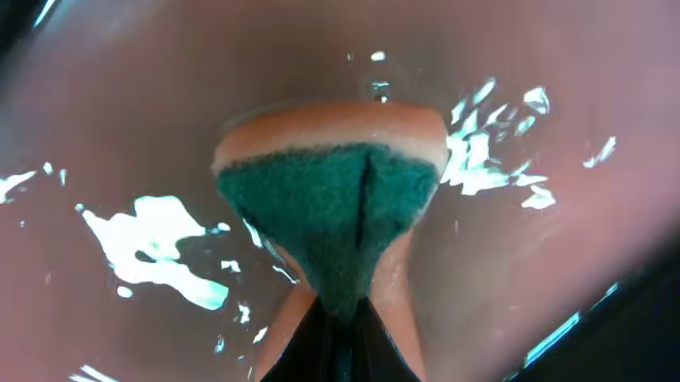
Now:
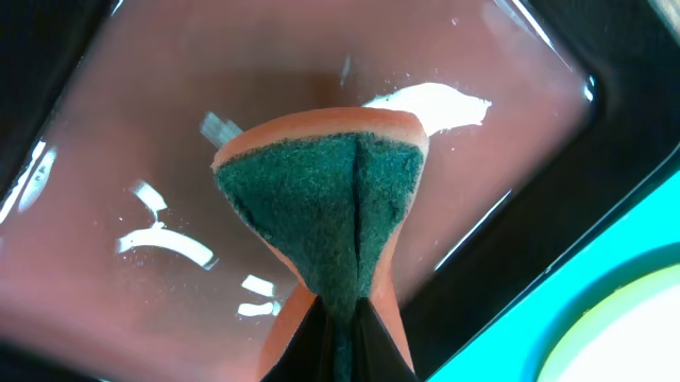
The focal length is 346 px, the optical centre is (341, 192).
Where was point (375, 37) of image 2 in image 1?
[471, 26]
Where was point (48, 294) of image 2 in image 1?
out of view
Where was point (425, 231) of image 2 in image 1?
[513, 307]
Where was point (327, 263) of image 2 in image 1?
moved
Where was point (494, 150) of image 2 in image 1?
[623, 197]
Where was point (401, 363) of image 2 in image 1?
on the gripper
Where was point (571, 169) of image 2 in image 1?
out of view
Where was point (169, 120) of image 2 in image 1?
[157, 138]
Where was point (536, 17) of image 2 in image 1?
out of view
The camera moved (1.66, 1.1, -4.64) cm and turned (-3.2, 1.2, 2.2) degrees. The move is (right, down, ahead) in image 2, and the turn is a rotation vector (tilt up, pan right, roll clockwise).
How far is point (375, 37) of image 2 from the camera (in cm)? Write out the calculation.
Match in image 1: (471, 26)
Lens distortion: small
With the camera's turn undone = (471, 26) rotated by (3.2, -1.2, -2.2) degrees = (460, -2)
Disparity in x = 460 − 375 = 85 px
Pixels from centre = 460 − 341 = 119 px
Depth = (focal length × move right − pixels from centre × move ahead) / disparity = (346 × 1.66 − 119 × (-4.64)) / 85 = (574.36 − (-552.16)) / 85 = 1126.52 / 85 = 13.3 cm
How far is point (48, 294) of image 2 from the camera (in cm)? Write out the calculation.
Match in image 1: out of view, so can't triangulate
Depth by eye ≈ 15.4 cm
